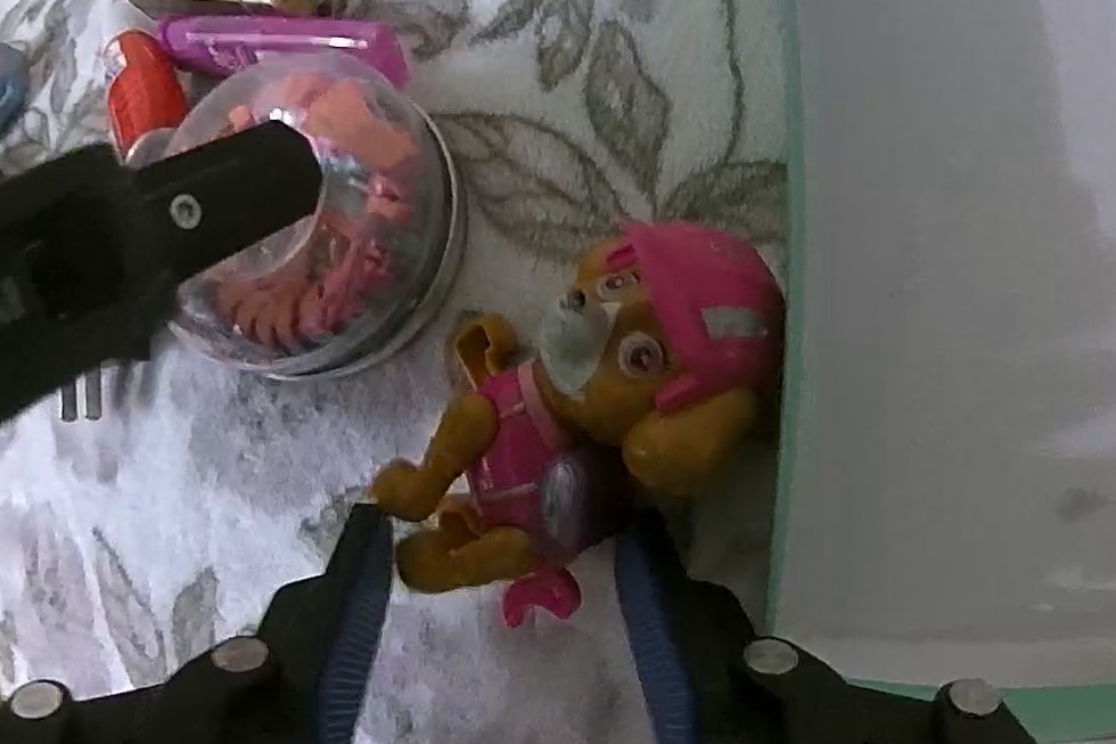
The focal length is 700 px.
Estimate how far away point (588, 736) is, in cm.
12.8
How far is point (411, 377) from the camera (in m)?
0.15
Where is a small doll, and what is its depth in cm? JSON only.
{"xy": [651, 366], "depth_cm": 10.1}
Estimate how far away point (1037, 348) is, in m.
0.10
